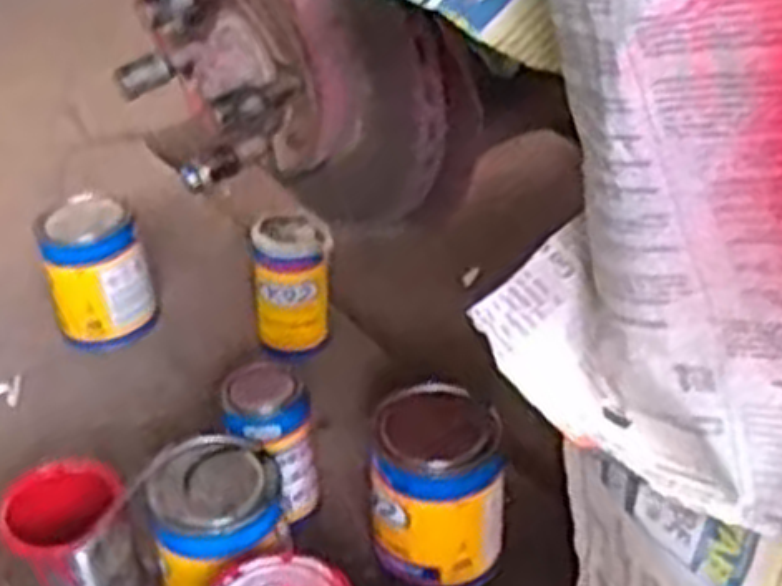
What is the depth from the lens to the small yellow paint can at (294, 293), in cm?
129.2
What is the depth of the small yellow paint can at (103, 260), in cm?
135.1
